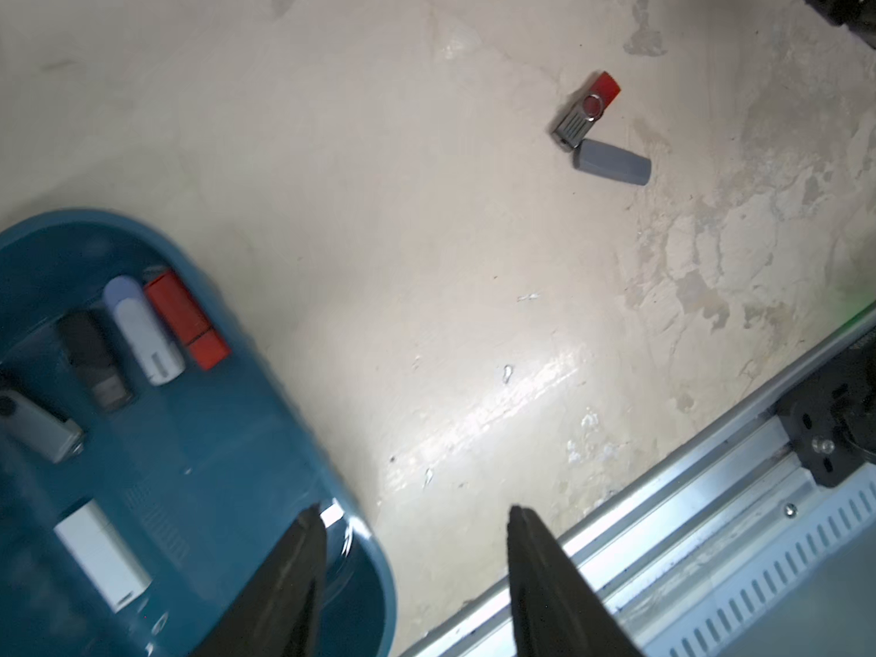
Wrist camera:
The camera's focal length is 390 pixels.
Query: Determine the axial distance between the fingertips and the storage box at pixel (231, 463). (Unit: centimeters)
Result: ~10.2 cm
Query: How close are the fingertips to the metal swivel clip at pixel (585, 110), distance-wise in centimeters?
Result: ~25.9 cm
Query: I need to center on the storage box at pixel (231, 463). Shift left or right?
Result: Left
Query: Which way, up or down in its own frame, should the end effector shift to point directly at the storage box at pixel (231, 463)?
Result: Down
